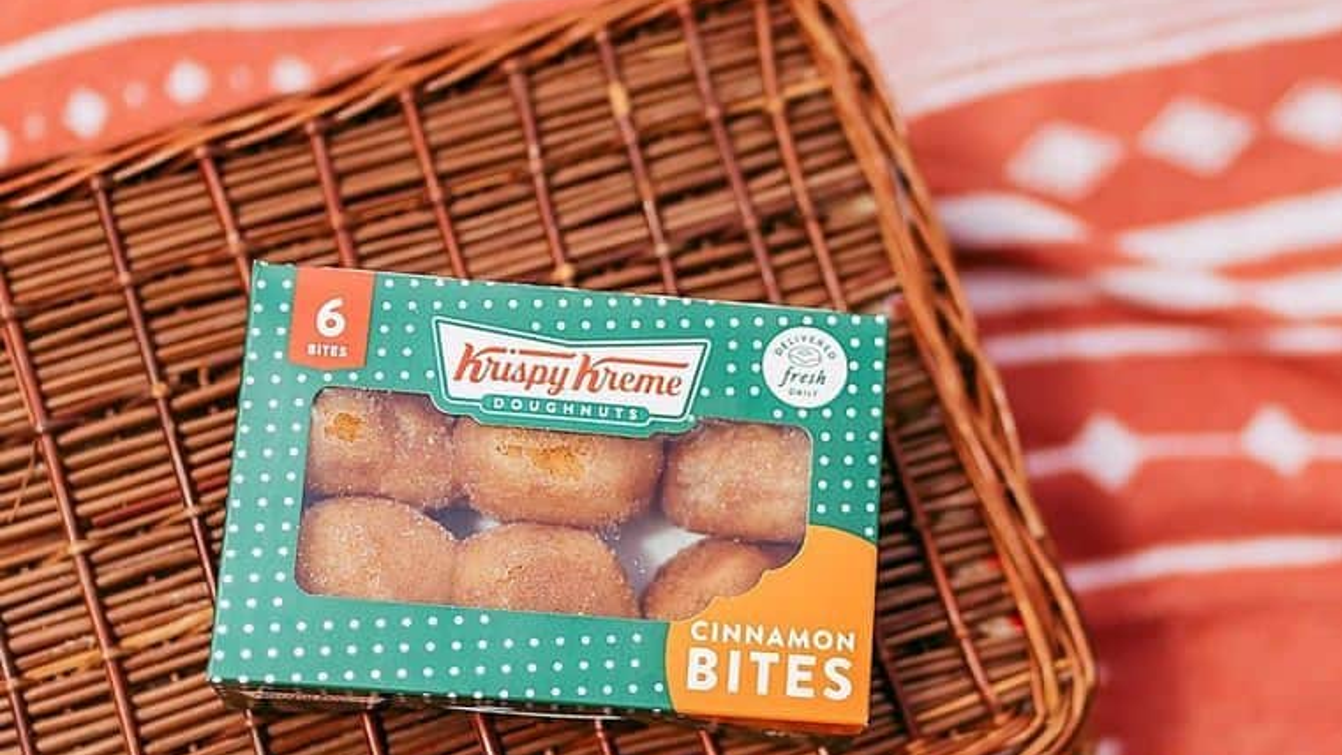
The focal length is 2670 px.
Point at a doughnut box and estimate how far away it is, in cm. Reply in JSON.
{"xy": [552, 503], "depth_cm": 71.3}
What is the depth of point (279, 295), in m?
0.72
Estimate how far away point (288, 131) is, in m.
0.76
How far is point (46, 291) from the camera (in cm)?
74.7
